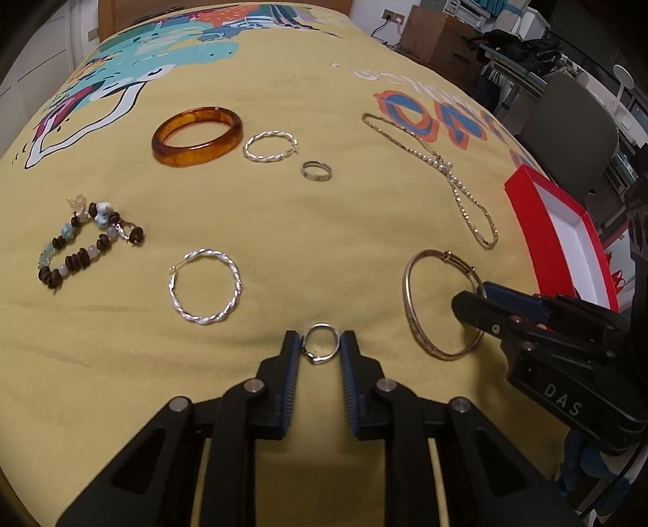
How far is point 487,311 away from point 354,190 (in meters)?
0.109

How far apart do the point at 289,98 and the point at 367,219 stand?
16.3 cm

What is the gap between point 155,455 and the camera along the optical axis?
4.7 centimetres

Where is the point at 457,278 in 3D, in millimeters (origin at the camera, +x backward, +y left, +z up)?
(-141, -87, -3)

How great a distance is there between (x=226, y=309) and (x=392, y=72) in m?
0.505

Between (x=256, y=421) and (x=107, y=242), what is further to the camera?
(x=107, y=242)

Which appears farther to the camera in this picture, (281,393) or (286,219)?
(286,219)

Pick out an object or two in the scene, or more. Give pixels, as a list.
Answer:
- small silver ring (320, 343)

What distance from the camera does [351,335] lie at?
11.1cm

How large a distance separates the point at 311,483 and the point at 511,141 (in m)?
0.556

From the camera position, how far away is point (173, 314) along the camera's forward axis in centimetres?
10.5

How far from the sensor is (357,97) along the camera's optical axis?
228 millimetres

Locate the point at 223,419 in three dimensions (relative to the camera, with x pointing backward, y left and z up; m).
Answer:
(-0.061, 0.029, -0.043)

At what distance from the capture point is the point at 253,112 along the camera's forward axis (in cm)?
18.2

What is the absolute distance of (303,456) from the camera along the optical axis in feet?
0.285

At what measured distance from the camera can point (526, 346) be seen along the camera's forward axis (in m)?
0.076

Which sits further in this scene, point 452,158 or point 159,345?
point 452,158

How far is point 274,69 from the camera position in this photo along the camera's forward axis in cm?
24.4
